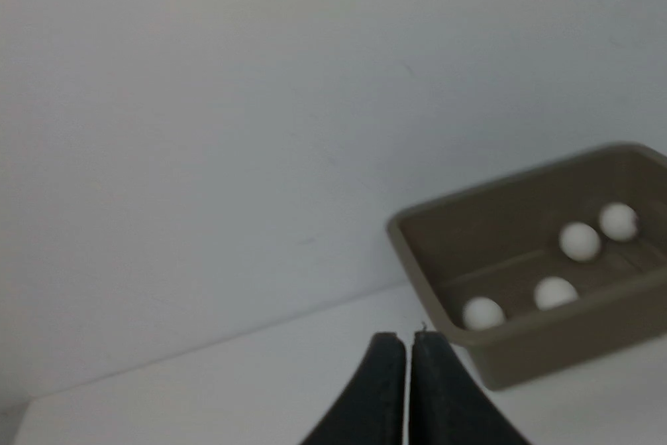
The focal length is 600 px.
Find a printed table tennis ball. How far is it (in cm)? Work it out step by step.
Position in the image: (579, 241)
Opposite edges: (559, 242), (599, 242)
Apparent span = 599 − 559 = 40 px
True span ≈ 4.1 cm
Distance = focal length × true span / apparent span = 600 × 4.1 / 40 = 61.5 cm
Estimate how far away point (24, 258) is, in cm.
56.3
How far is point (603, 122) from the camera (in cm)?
64.0
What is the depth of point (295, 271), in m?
0.636
